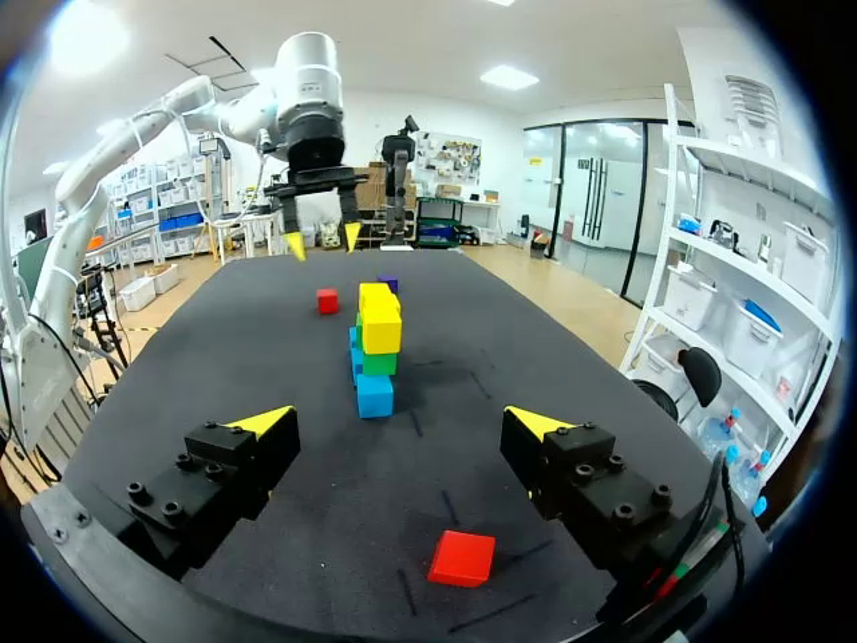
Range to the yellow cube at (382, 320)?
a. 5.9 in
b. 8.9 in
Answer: b. 8.9 in
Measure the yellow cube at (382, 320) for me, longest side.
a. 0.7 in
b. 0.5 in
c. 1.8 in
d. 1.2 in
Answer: c. 1.8 in
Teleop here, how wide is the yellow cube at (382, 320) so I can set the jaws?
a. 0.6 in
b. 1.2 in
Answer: b. 1.2 in
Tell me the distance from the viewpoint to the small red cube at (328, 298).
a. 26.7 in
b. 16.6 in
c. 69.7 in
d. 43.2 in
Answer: b. 16.6 in
